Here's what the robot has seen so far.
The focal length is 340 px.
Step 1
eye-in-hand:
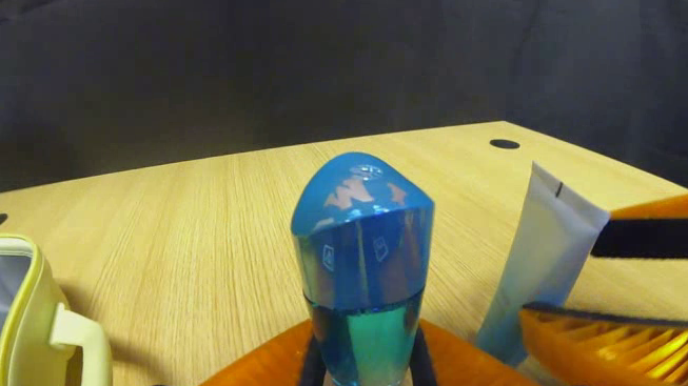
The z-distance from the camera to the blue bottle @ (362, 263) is 85 mm.
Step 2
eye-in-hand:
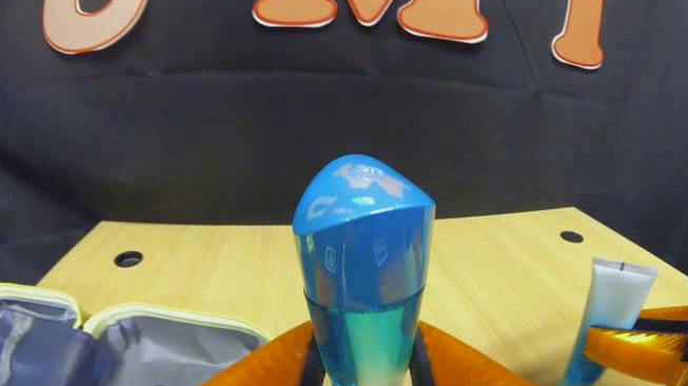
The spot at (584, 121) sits 580 mm from the camera.
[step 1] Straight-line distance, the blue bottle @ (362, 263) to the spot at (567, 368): 95 mm.
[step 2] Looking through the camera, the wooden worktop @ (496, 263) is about 505 mm away.
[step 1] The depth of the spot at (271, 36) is 428 mm.
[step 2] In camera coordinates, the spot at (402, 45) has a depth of 479 mm.
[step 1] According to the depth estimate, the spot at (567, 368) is 89 mm from the camera.
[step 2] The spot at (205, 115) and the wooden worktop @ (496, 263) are 551 mm apart.
